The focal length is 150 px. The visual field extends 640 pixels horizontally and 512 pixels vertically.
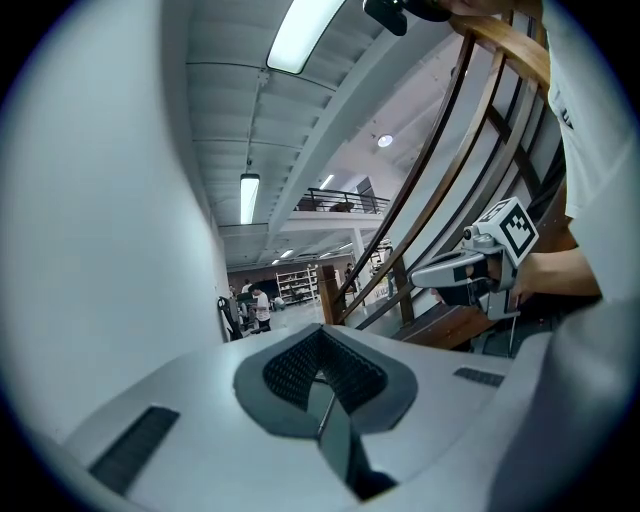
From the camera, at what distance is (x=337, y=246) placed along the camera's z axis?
21.181 feet

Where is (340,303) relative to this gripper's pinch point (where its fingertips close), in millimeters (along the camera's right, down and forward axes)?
(219, 505, 1478)

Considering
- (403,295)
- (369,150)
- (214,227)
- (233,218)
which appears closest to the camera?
(403,295)

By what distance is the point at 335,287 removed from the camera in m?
1.61

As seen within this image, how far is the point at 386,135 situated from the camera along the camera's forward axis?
403.7 cm

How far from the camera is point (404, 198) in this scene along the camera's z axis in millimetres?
793

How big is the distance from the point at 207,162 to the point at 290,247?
4.48 m

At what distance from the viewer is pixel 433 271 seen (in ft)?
0.56

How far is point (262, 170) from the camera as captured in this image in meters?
1.72

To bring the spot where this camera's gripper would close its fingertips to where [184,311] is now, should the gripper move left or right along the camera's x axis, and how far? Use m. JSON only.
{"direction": "left", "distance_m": 0.896}

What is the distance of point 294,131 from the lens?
1.26m

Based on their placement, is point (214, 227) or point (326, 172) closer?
point (214, 227)

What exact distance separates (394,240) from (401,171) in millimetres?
6084

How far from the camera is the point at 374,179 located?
20.639 ft

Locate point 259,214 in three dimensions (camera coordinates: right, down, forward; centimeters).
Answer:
(-124.1, -78.6, 293.7)

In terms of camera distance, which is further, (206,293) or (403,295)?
(206,293)

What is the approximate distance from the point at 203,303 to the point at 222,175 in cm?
151.0

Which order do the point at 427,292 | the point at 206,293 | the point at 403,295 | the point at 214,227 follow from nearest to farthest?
the point at 403,295 → the point at 206,293 → the point at 427,292 → the point at 214,227

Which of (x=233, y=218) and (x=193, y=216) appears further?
(x=233, y=218)

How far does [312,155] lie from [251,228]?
8.180ft

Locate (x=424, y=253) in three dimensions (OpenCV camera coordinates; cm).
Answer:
(151.2, 1.5, 192.0)

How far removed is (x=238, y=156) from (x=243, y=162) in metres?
0.11

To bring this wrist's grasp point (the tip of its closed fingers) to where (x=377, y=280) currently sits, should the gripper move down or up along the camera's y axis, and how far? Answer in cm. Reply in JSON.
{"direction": "down", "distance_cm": 14.4}

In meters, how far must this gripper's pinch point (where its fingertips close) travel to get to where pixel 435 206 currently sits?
0.83

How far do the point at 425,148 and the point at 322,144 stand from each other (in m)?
0.98

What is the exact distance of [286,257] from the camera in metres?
6.12

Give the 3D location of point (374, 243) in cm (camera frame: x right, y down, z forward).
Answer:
(38.2, -6.3, 101.4)
